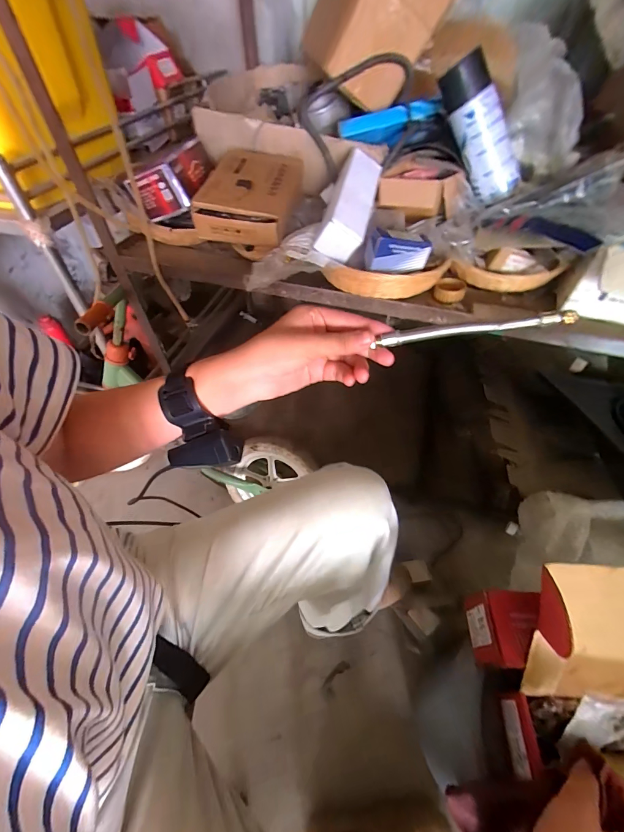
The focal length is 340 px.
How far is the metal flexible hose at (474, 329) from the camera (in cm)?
28.8
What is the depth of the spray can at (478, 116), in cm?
54.9
